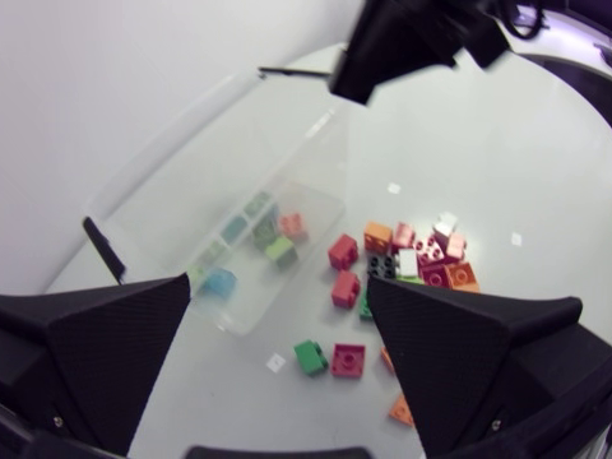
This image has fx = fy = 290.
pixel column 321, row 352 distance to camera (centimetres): 28
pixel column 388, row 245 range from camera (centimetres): 33
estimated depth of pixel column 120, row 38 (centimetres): 37
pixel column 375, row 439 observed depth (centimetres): 23
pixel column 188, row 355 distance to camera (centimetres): 31
